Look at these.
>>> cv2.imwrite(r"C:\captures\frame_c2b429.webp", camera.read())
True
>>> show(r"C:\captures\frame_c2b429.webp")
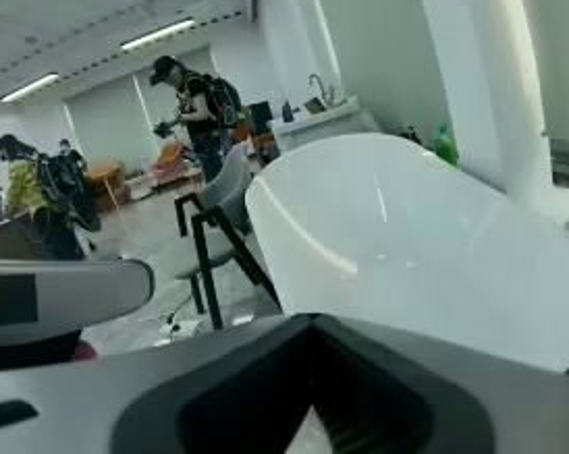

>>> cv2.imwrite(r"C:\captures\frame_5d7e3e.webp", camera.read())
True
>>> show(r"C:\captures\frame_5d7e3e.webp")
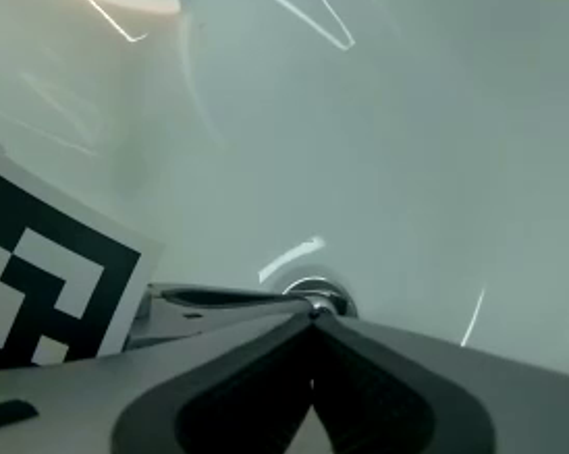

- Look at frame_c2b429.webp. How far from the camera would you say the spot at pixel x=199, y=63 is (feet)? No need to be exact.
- ~14 feet
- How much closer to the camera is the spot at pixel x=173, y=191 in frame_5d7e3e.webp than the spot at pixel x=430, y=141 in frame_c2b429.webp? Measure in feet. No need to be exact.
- 3 feet
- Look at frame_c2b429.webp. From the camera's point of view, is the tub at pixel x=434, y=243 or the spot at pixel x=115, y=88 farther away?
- the spot at pixel x=115, y=88
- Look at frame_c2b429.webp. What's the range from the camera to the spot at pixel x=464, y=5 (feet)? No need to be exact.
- ~2 feet
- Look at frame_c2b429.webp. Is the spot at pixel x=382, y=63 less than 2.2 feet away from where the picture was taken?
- no
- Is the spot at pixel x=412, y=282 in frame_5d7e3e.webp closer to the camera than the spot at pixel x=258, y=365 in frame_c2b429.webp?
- no
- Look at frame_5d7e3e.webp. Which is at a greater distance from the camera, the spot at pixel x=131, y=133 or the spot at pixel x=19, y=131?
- the spot at pixel x=131, y=133
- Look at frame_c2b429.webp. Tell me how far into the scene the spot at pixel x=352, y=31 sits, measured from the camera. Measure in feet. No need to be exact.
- ~5 feet
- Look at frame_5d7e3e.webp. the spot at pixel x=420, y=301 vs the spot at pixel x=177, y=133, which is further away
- the spot at pixel x=177, y=133
